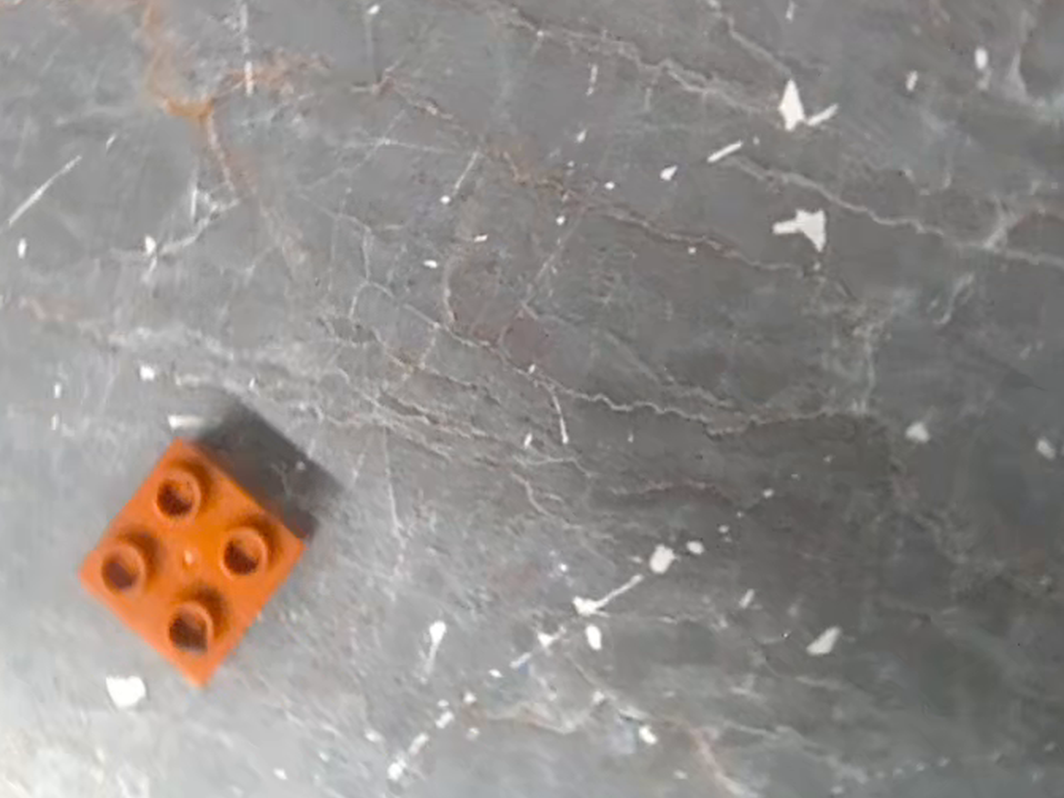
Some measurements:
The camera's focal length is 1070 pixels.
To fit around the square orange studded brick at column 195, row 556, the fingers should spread 3 cm.
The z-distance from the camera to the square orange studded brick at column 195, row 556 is 20 cm.
